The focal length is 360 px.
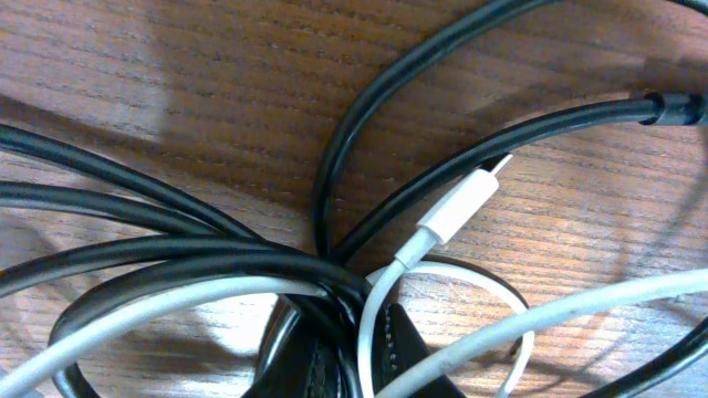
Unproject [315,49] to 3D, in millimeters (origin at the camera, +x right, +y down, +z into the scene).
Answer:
(-8, -28, 66)

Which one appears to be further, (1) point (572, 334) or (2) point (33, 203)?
(1) point (572, 334)

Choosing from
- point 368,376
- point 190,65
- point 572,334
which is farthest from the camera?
point 572,334

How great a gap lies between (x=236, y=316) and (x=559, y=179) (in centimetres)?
8.8

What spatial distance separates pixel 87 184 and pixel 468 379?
4.75 inches

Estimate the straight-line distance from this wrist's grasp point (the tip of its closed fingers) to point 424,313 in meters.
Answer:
0.02

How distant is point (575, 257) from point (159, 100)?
0.11 meters

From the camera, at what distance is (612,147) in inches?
3.20

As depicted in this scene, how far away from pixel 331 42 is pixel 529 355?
0.11 m

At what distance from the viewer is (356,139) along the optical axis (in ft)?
0.24

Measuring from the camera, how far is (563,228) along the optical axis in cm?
9.1

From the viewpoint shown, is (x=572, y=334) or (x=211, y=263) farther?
(x=572, y=334)

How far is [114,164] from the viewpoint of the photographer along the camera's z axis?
0.07 meters

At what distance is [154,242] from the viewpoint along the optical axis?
7.2 centimetres

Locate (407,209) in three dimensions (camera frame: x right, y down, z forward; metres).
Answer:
(0.012, 0.002, 0.084)

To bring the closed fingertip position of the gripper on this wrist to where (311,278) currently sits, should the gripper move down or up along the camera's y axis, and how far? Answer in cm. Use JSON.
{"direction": "up", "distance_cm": 1.7}

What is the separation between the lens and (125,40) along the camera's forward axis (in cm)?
6.2

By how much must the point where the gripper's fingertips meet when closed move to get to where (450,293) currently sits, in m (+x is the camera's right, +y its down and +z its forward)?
(0.027, -0.008, 0.003)

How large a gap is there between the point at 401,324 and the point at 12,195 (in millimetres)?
82

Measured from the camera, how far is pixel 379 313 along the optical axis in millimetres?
88

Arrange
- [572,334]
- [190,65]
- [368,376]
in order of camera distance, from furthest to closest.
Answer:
[572,334], [368,376], [190,65]

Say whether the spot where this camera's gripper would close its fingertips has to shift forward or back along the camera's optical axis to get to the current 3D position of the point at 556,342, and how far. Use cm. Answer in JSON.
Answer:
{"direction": "forward", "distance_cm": 1.8}

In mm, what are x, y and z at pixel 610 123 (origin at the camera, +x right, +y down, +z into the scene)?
(54, -16, 76)

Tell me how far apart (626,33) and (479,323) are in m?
0.08

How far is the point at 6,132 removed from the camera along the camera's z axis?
0.215ft

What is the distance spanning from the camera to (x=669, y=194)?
0.292 feet
